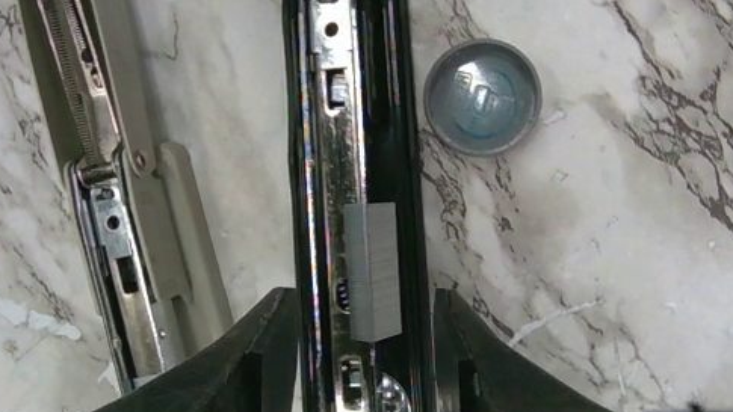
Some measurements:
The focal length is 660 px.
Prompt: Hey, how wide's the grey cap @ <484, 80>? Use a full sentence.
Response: To fit around the grey cap @ <484, 80>, the fingers should spread 3.2 centimetres.

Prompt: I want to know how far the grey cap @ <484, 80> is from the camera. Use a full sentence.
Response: Along the camera's viewing axis, the grey cap @ <484, 80> is 18.2 centimetres out.

